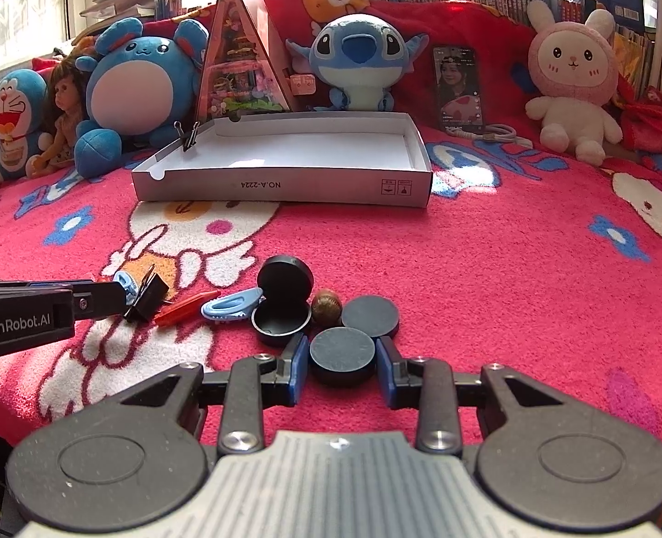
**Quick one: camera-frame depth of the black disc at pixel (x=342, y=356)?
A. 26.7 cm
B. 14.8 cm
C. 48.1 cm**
B

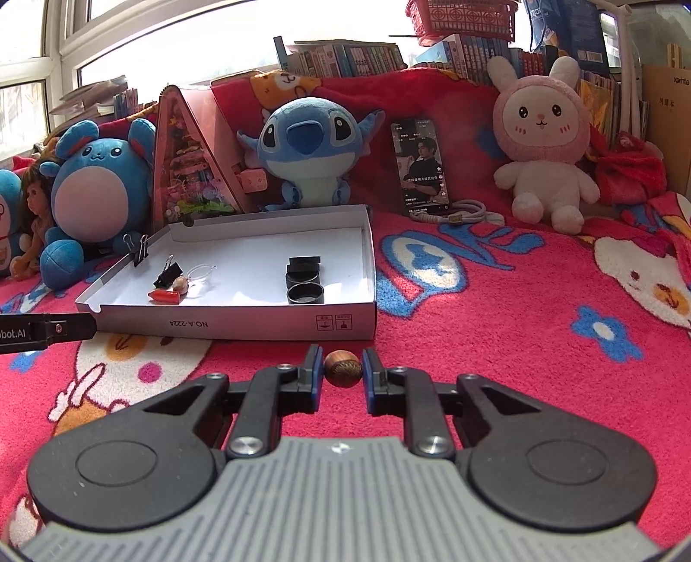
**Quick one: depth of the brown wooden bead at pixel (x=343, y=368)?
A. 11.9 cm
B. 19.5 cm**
A

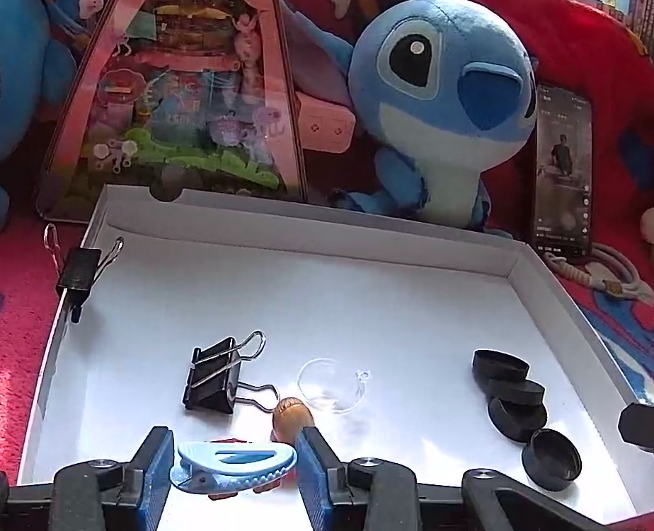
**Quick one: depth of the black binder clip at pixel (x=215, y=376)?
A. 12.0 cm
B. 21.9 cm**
B

